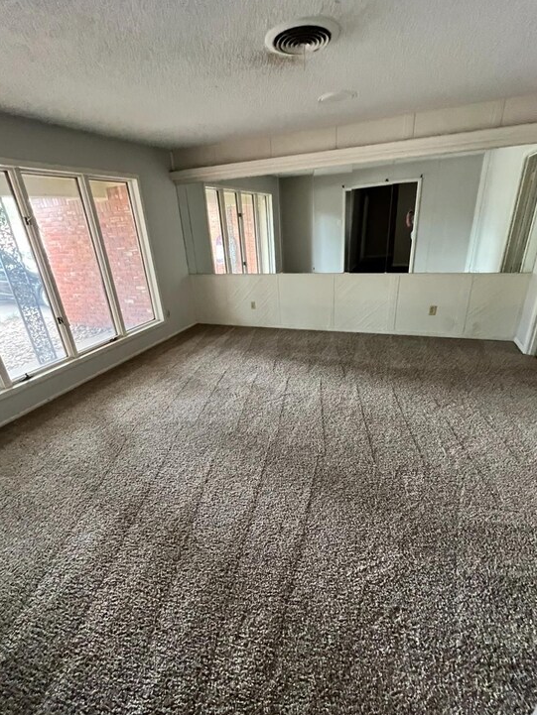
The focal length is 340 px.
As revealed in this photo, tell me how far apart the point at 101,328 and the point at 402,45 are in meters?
3.44

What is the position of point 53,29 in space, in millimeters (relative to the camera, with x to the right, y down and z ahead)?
(-943, -1429, 1554)

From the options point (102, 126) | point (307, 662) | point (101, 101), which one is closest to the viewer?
point (307, 662)

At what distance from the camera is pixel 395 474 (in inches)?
77.0

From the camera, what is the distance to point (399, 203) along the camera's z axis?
4.92 m

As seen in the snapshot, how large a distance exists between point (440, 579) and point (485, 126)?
12.3 feet

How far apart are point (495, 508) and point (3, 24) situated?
10.3 feet

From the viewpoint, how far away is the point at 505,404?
259cm

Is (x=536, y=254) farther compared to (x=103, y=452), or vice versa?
(x=536, y=254)

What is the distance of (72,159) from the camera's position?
3220mm

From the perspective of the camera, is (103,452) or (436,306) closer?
(103,452)

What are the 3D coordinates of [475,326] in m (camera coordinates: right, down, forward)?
(2.37, -0.34, 3.92)

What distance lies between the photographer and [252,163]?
4085 millimetres

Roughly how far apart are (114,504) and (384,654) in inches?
58.1

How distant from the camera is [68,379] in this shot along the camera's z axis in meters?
3.29

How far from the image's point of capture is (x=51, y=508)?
73.3 inches

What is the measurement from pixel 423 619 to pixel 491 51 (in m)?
2.95

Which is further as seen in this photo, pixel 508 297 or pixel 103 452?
pixel 508 297

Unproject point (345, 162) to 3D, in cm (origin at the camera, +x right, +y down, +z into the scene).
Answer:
(82, -207, 374)

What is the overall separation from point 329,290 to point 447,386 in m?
2.02

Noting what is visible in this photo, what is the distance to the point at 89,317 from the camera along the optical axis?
3609 mm

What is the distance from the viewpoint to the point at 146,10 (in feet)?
4.82

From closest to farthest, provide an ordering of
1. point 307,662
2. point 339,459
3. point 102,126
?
1. point 307,662
2. point 339,459
3. point 102,126
